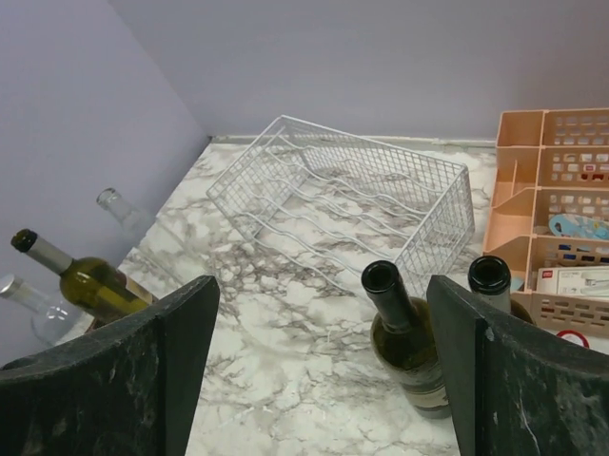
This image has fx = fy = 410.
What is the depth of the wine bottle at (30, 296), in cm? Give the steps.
True size ≈ 11.7 cm
Endpoints: (8, 274), (66, 332)
Size in pixels = √((66 − 8)² + (332 − 274)²) = 82 px
Distance = focal length × true size / size in pixels = 410 × 11.7 / 82 = 58.5 cm
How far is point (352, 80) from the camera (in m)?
0.768
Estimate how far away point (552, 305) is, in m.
0.481
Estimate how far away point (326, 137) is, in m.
0.869
